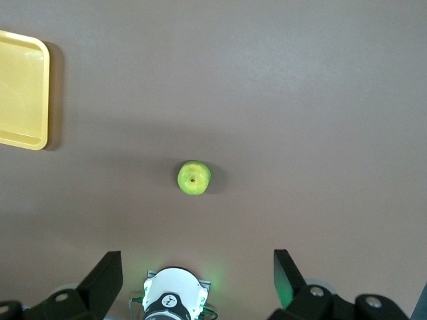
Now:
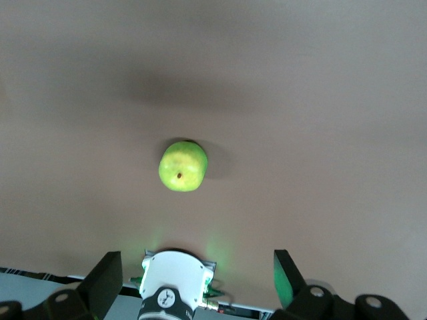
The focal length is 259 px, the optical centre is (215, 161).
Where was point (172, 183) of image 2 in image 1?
[187, 185]
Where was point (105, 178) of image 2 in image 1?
[130, 194]
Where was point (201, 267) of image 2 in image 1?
[198, 284]
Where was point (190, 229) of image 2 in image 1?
[191, 243]
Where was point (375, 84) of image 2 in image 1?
[312, 124]
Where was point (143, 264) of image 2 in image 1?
[145, 285]
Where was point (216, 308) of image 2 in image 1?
out of view
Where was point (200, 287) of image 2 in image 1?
[197, 301]
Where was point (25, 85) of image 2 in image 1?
[92, 120]
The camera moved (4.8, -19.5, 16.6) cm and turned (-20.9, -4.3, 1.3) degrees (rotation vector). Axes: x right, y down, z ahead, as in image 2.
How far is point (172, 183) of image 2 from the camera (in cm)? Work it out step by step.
Match in image 1: (187, 185)
Lens distortion: small
With the camera's turn undone = (187, 185) rotated by (20.9, 4.3, -1.3) degrees = (206, 89)
Parallax in y = 89 - 183 = -94 px
Pixels from centre = 89 - 161 = -72 px
Depth = (focal length * move down - pixels from centre * move ahead) / parallax = (259 * (-19.5) - (-72) * 16.6) / (-94) = (-5050.5 - (-1195.2)) / (-94) = -3855.3 / (-94) = 41.0 cm
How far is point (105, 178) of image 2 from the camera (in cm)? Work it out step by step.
Match in image 1: (130, 194)
Lens distortion: small
With the camera's turn undone = (130, 194) rotated by (20.9, 4.3, -1.3) degrees = (150, 100)
Parallax in y = 100 - 178 = -78 px
Pixels from centre = 100 - 161 = -61 px
Depth = (focal length * move down - pixels from centre * move ahead) / parallax = (259 * (-19.5) - (-61) * 16.6) / (-78) = (-5050.5 - (-1012.6)) / (-78) = -4037.9 / (-78) = 51.8 cm
